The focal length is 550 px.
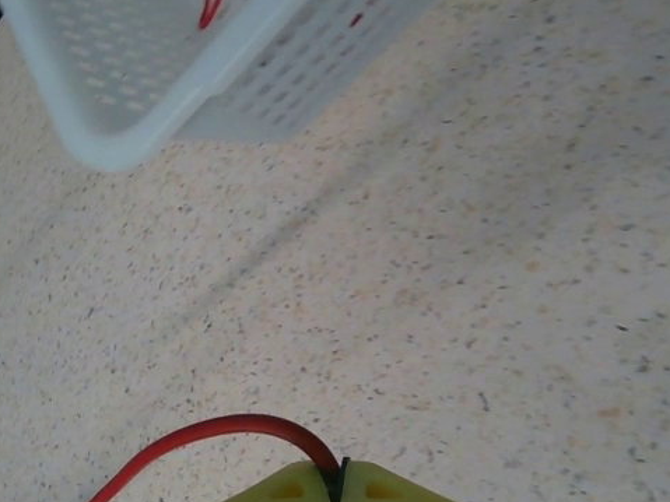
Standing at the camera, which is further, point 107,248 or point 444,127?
point 107,248

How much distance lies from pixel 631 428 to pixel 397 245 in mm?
116

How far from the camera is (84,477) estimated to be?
12.91 inches

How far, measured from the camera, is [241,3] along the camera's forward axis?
12.19 inches

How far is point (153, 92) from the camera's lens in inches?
9.45

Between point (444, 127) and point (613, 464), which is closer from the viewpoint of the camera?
point (613, 464)

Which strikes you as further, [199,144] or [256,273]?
[199,144]

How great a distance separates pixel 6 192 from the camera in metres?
0.418

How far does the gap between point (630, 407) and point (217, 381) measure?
0.633ft

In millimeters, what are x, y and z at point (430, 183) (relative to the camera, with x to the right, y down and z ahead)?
(42, -29, 243)

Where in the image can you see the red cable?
(153, 450)

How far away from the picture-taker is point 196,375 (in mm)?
294

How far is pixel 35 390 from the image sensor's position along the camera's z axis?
366 millimetres

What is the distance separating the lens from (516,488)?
20.4 cm

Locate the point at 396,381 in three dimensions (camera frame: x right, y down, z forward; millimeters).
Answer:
(27, 57, 236)

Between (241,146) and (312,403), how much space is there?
0.143 m

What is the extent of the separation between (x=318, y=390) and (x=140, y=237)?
155 millimetres

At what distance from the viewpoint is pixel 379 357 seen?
0.792 ft
